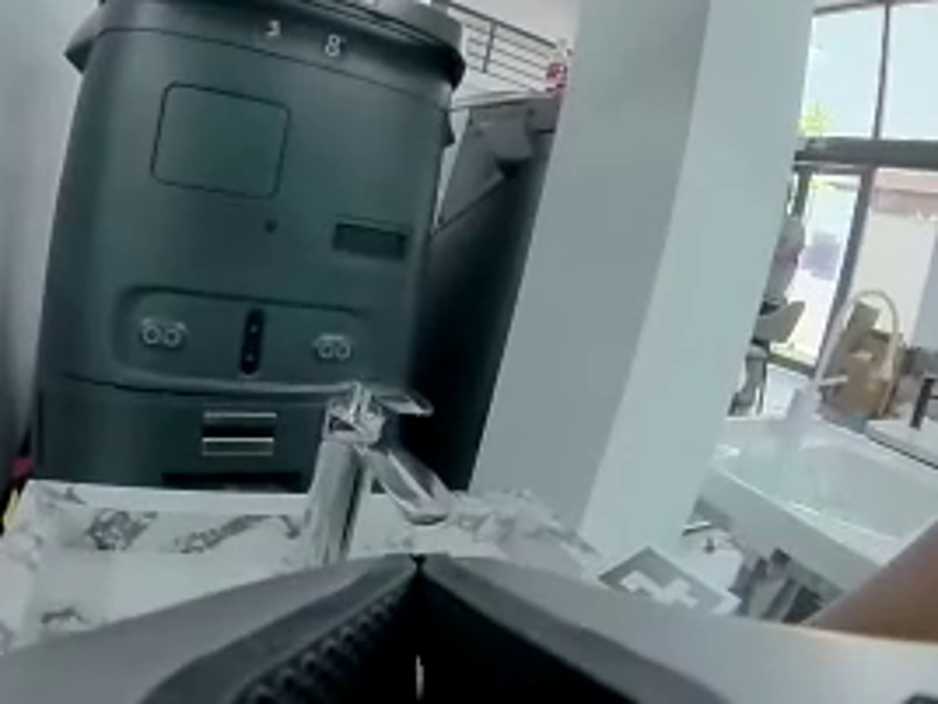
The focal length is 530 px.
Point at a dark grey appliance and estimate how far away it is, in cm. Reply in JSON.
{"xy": [260, 124], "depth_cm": 63.1}
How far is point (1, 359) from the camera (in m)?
0.78
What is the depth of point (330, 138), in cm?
67.5
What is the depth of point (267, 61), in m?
0.62
